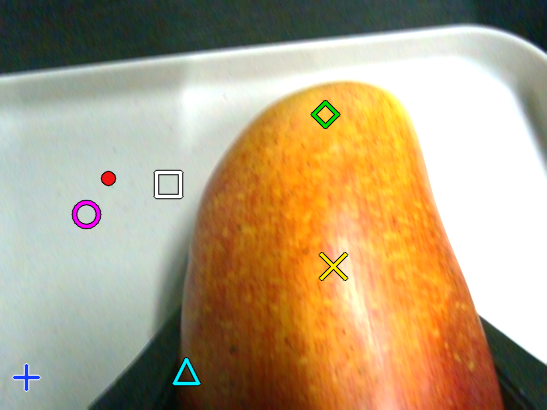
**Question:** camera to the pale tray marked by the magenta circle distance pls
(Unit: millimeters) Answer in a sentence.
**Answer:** From where the picture was taken, the pale tray marked by the magenta circle is about 115 mm away.

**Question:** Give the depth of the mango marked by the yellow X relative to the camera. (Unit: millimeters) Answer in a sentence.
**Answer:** The photo places the mango marked by the yellow X at a depth of 54 mm.

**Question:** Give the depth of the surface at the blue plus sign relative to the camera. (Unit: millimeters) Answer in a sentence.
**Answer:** The photo places the surface at the blue plus sign at a depth of 100 mm.

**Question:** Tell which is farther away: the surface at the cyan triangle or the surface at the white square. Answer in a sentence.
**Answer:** Of the surface at the cyan triangle and the surface at the white square, the one sitting further away is the surface at the white square.

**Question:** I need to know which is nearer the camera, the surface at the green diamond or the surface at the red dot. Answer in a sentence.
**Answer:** Of the surface at the green diamond and the surface at the red dot, the shallower in depth is the surface at the green diamond.

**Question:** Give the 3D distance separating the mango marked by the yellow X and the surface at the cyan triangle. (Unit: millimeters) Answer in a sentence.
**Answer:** The distance of the mango marked by the yellow X from the surface at the cyan triangle is about 34 mm.

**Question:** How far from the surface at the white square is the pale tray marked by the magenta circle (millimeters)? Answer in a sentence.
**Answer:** A straight line from the pale tray marked by the magenta circle to the surface at the white square would be 29 mm long.

